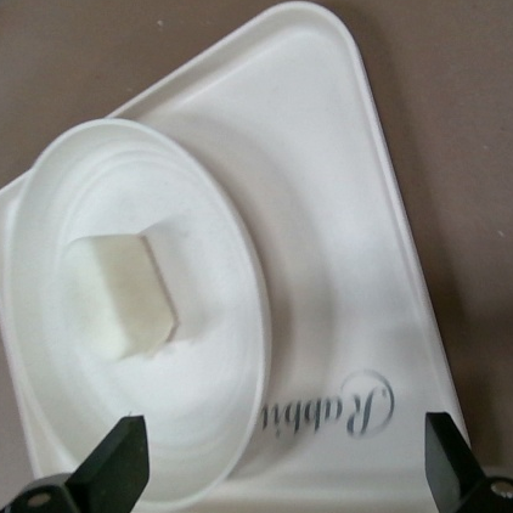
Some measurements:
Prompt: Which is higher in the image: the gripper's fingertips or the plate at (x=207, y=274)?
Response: The plate at (x=207, y=274)

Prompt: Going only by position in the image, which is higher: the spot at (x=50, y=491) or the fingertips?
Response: The fingertips

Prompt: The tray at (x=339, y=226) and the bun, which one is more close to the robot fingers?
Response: The tray

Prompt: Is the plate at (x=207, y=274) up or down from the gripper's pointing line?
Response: Up

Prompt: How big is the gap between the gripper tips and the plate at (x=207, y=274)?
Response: 10.2 cm

